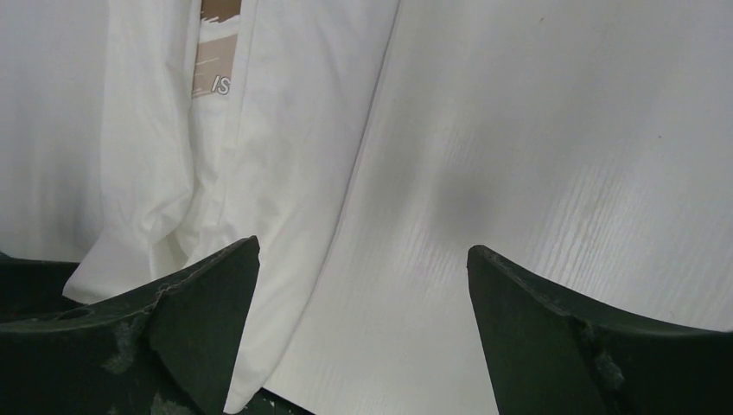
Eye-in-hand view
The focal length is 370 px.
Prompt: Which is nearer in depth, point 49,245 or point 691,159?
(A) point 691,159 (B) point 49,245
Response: A

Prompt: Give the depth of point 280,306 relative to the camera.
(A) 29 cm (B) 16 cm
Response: A

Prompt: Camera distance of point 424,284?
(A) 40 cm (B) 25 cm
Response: B

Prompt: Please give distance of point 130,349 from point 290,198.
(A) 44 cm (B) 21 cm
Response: B

